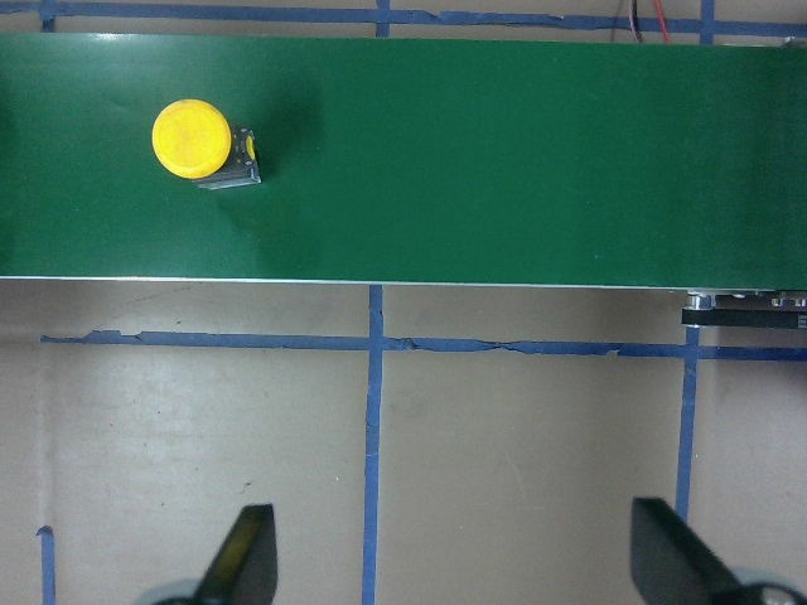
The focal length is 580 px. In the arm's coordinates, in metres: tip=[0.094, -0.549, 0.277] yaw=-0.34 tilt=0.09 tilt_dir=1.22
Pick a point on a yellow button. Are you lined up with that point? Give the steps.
Yellow button: pixel (192, 138)
Where the gripper would land: (424, 378)
Error right in the image ≈ -0.122 m
Error up in the image ≈ 0.148 m
Image right, in the arm's axes = (cos(yaw), sin(yaw)) = (cos(-0.34), sin(-0.34)) = (0.943, -0.333)
Image up, in the arm's axes = (-sin(yaw), cos(yaw)) = (0.333, 0.943)
Move = error right × image right + error up × image up = -0.122 × (0.943, -0.333) + 0.148 × (0.333, 0.943) = (-0.066, 0.180) m
Goal = tip + move = (0.094, -0.549) + (-0.066, 0.180) = (0.028, -0.369) m
Length of the move = √((-0.066)² + 0.180²) = 0.192 m
Lined up (within 0.02 m)? 0.192 ≥ 0.02, so no
